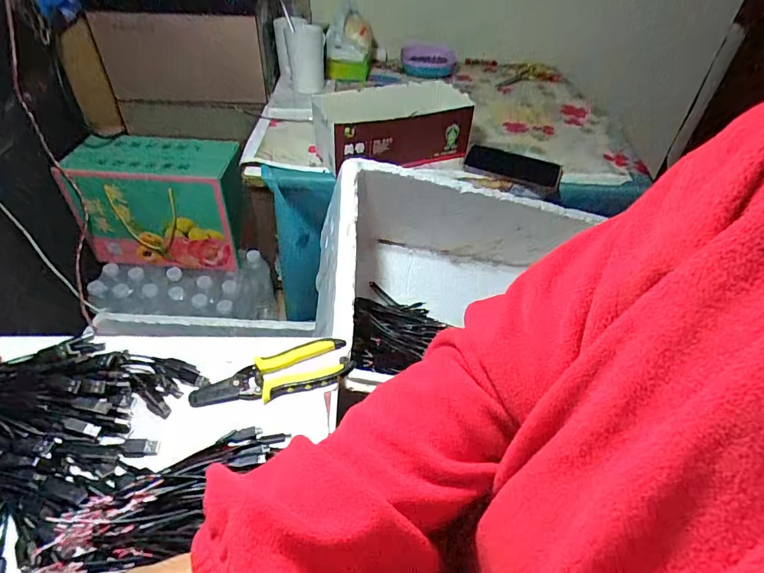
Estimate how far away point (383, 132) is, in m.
0.756
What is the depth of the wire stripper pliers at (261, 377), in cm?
50.0
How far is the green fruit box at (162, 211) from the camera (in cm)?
100.8
